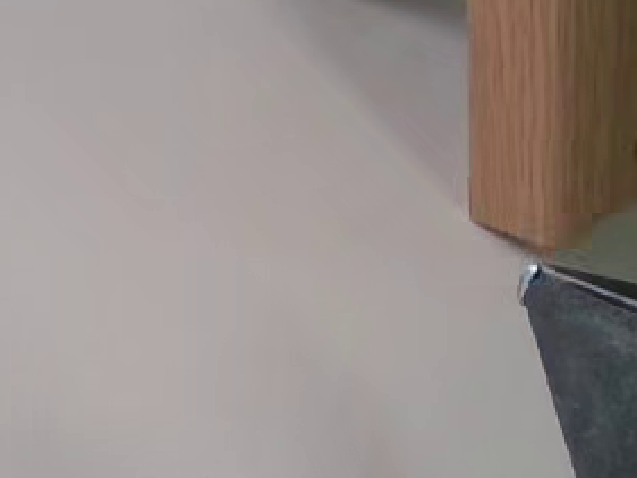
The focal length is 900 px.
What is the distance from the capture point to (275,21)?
0.205 metres

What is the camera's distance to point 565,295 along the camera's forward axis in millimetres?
101

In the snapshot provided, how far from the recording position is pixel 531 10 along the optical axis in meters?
0.146

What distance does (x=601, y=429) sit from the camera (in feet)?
0.304

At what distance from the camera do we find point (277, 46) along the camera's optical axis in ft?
0.656

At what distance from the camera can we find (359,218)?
6.84 inches

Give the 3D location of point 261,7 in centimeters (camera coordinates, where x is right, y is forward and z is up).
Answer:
(-1.3, 20.7, 5.3)

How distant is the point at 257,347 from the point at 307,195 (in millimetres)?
37

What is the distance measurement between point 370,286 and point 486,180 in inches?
1.12

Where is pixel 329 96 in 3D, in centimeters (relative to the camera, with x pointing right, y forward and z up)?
(0.2, 19.4, 3.0)

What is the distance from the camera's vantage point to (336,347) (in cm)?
15.4

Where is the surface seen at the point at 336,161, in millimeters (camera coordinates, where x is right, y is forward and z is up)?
(3, 182, 15)

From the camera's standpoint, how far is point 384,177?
18.1 centimetres

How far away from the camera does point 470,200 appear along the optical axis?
6.89 inches
